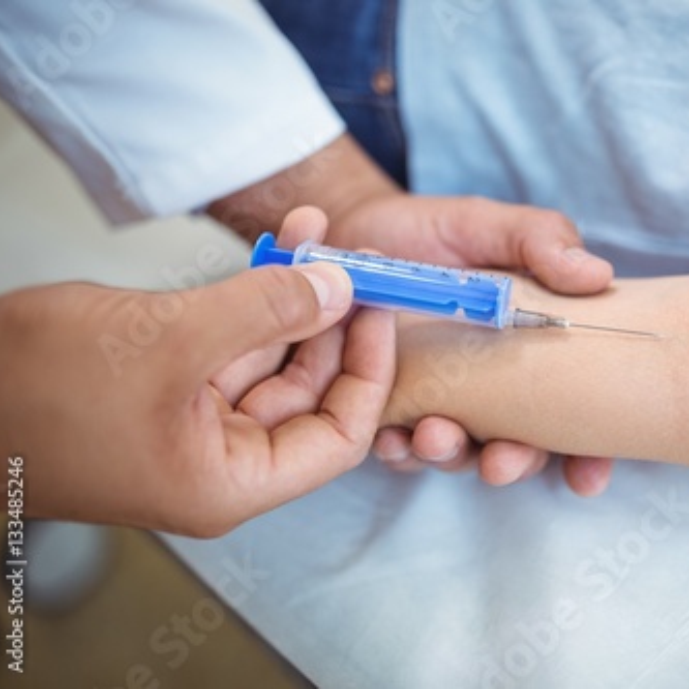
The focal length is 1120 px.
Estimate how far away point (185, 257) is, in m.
0.470
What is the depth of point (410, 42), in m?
0.416
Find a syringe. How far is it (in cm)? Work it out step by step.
Pixel: (425, 288)
Endpoints: (255, 247), (656, 334)
Size in the image = sqrt((656 - 255)^2 + (334 - 247)^2) = 410 px
Actual size ≈ 12.8 cm
Depth = focal length * actual size / size in the image = 1120 * 12.8 / 410 = 35.0 cm
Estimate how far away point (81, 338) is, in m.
0.312
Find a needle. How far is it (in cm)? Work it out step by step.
Pixel: (565, 323)
Endpoints: (514, 315), (663, 336)
Size in the image = sqrt((663 - 514)^2 + (336 - 315)^2) = 150 px
Actual size ≈ 4.8 cm
Depth = focal length * actual size / size in the image = 1120 * 4.8 / 150 = 35.8 cm
